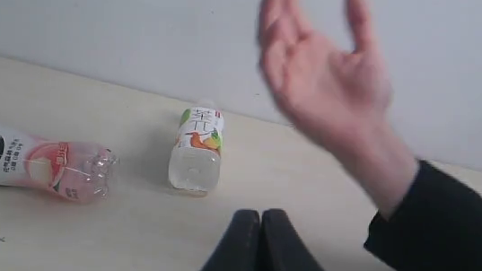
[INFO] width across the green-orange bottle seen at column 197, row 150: 5.9 cm
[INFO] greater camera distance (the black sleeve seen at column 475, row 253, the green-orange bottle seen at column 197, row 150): The green-orange bottle
